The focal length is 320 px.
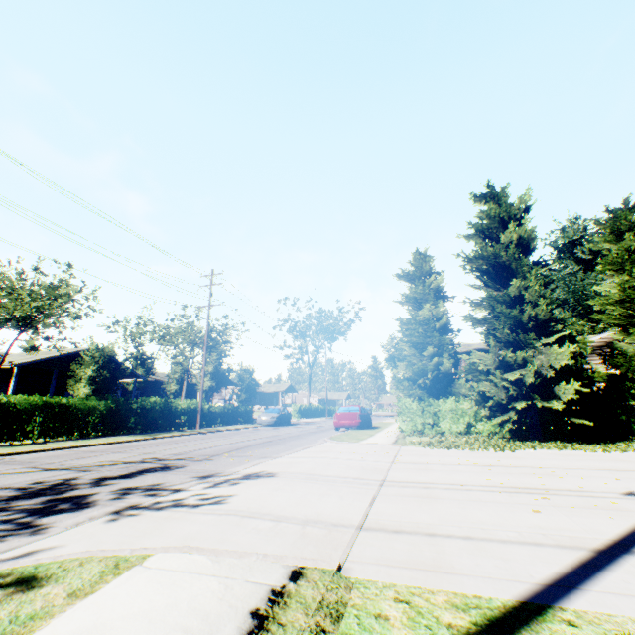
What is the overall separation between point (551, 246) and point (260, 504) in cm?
8827

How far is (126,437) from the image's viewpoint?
16.4 metres

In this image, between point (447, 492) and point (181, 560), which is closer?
point (181, 560)

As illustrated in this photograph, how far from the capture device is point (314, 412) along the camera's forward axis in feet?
169

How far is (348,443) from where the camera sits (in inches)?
501

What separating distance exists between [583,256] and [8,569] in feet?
257

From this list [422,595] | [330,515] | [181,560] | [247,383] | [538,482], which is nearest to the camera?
[422,595]

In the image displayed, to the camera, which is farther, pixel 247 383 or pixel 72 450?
pixel 247 383

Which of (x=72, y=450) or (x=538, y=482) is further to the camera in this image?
(x=72, y=450)

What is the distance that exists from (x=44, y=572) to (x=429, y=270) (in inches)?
890

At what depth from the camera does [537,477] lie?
6.46 metres

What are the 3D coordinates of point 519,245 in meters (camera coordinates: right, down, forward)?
(9.23, -3.29, 14.52)

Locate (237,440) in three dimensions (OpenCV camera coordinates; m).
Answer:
(-3.78, 5.80, 15.03)

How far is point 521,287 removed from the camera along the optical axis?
1376cm

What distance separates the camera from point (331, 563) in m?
2.80

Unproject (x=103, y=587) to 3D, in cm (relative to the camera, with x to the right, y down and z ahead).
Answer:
(-162, 204, 240)

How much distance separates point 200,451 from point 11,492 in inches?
222

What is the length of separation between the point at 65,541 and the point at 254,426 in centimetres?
2389

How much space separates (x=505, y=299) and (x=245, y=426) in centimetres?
2113

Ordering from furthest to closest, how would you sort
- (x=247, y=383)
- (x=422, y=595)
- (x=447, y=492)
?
1. (x=247, y=383)
2. (x=447, y=492)
3. (x=422, y=595)

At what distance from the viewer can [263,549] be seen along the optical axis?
10.5 feet

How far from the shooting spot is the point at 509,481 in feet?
20.1

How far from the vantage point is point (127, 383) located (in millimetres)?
44312
